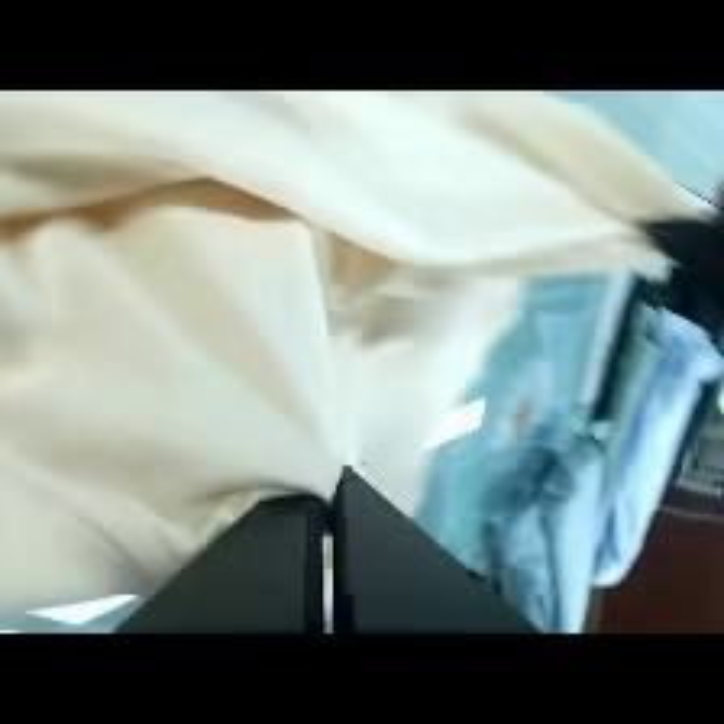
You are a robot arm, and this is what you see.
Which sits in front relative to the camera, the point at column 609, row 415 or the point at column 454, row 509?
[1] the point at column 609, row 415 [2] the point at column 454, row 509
2
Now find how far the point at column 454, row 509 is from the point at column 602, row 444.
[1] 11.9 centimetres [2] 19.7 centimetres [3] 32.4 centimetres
3
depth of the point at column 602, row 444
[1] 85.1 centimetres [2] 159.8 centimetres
1
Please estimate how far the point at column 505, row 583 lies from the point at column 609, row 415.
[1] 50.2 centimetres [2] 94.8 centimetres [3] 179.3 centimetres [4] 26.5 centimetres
4
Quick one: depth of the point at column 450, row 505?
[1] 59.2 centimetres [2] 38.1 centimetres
1
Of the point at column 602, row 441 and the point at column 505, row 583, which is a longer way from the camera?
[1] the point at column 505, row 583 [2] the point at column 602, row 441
2
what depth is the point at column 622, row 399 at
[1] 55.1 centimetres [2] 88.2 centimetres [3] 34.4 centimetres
2
